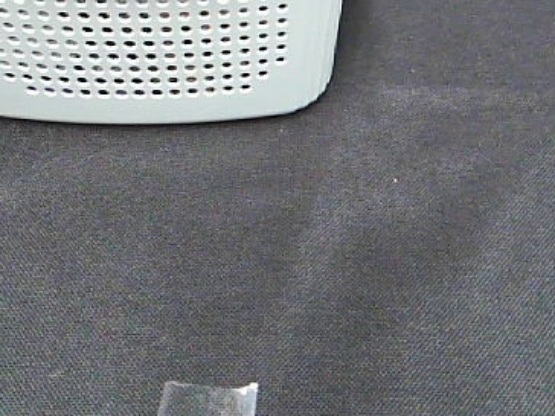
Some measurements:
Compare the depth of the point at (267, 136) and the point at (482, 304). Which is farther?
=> the point at (267, 136)
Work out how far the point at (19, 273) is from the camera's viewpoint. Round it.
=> about 40 centimetres
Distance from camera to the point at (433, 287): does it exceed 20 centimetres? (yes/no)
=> yes
